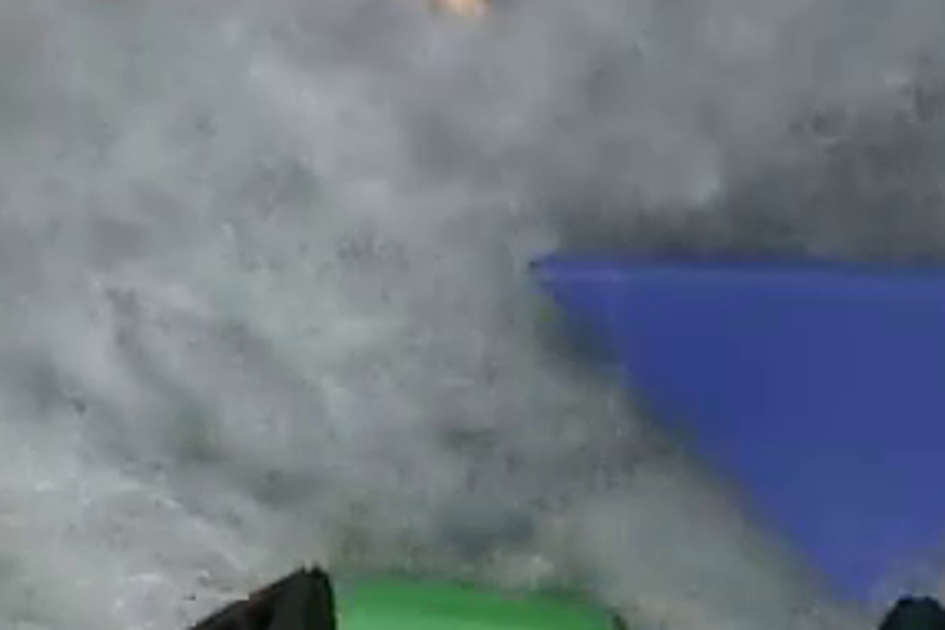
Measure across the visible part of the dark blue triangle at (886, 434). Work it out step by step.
Real span: about 3.3 cm
Endpoints: (881, 596), (893, 271)
Span in the image = sqrt((893 - 881)^2 + (596 - 271)^2) = 325 px
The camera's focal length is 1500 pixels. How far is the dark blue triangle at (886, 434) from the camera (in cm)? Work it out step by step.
Distance = focal length * real span / span in the image = 1500 * 3.3 / 325 = 15.2 cm
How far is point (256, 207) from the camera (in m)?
0.148
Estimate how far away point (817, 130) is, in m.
0.145
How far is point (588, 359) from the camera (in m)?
0.153
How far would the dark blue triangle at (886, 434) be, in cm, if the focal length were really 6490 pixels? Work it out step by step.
Distance = focal length * real span / span in the image = 6490 * 3.3 / 325 = 65.9 cm
